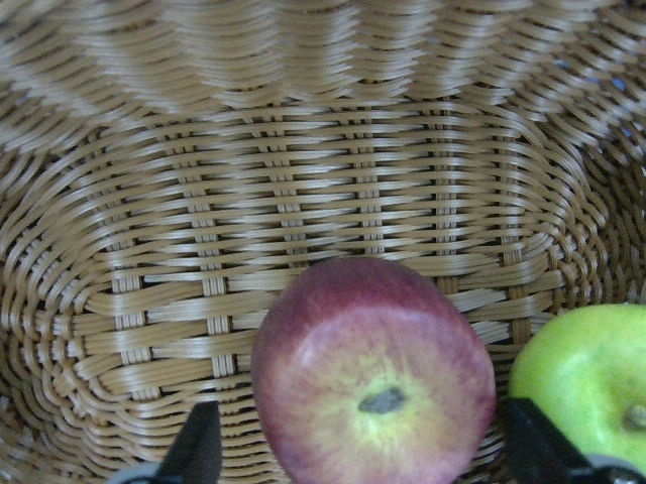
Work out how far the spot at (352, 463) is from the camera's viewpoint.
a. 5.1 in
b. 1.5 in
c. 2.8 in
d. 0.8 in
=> a.
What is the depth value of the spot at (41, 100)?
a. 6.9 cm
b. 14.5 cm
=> b.
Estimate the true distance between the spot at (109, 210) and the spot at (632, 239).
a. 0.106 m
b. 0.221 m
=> b.
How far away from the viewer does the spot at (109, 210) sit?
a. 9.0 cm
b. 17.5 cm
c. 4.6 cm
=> b.
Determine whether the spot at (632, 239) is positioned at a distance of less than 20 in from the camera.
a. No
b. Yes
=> b.
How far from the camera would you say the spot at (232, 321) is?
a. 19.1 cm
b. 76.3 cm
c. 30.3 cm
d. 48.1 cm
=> a.
